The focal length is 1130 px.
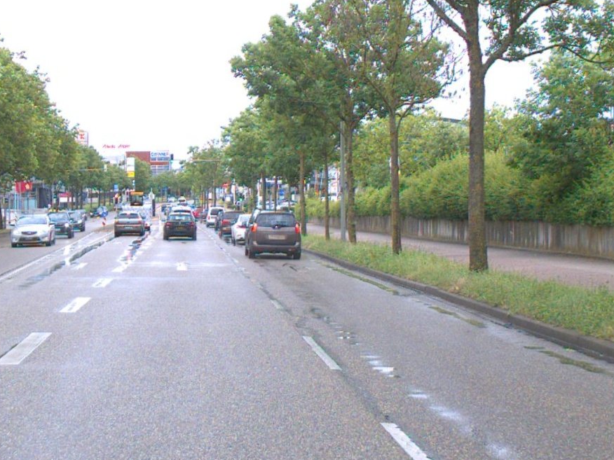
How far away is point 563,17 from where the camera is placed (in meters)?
22.3

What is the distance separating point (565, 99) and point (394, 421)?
85.1 feet

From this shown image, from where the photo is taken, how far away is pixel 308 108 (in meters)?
40.3

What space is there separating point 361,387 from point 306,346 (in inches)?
114

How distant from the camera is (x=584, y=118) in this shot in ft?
110

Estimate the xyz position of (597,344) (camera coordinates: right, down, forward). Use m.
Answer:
(3.41, 1.28, 13.70)

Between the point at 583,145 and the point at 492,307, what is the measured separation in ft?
53.7

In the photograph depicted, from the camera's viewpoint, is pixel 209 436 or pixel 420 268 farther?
pixel 420 268

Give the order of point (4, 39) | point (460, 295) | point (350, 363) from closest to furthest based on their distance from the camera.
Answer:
1. point (350, 363)
2. point (460, 295)
3. point (4, 39)

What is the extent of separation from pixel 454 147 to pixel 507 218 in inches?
565

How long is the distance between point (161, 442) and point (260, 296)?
42.6ft

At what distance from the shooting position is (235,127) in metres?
72.6

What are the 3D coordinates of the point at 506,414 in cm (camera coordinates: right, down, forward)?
(158, 141, 923)

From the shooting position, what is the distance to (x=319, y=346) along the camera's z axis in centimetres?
1331

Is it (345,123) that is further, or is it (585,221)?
(345,123)

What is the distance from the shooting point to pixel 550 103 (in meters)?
33.4

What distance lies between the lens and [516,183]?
39.0 metres

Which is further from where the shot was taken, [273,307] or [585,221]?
[585,221]

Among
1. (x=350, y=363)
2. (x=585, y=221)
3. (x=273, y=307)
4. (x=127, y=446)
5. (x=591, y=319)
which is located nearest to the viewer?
(x=127, y=446)

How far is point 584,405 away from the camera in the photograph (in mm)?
9576

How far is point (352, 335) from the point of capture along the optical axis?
48.4 feet

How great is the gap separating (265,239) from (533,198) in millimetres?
8800

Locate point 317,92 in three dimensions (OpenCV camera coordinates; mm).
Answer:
(346, -4687, 40512)
